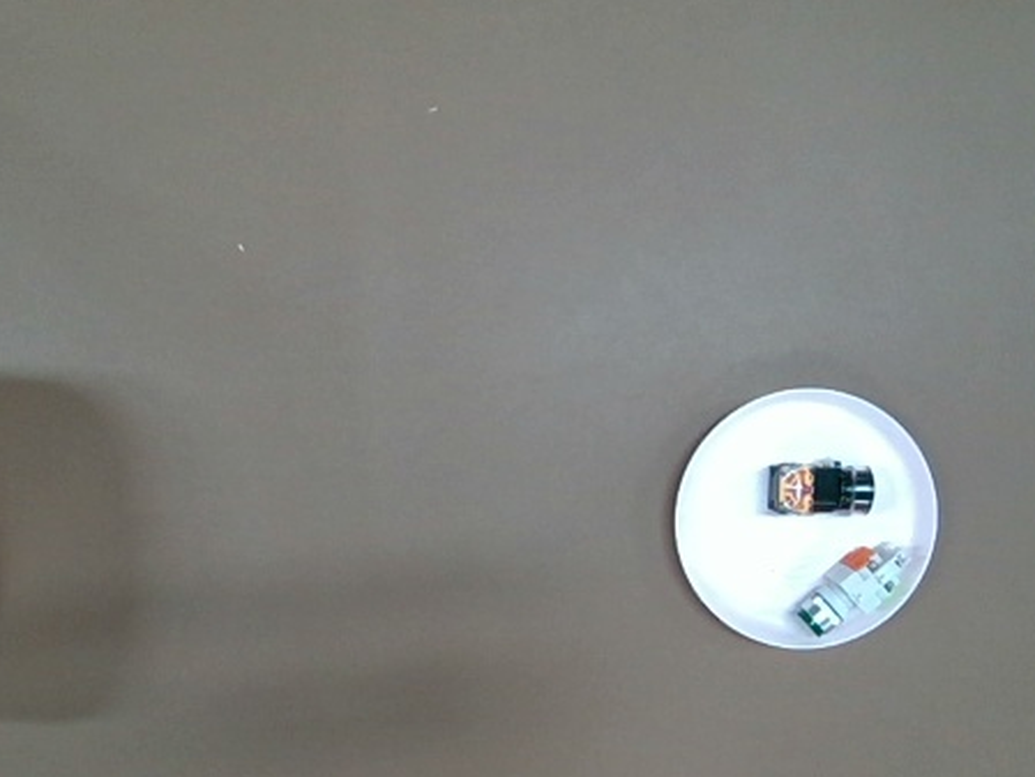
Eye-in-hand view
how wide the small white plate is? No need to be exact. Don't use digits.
nineteen centimetres
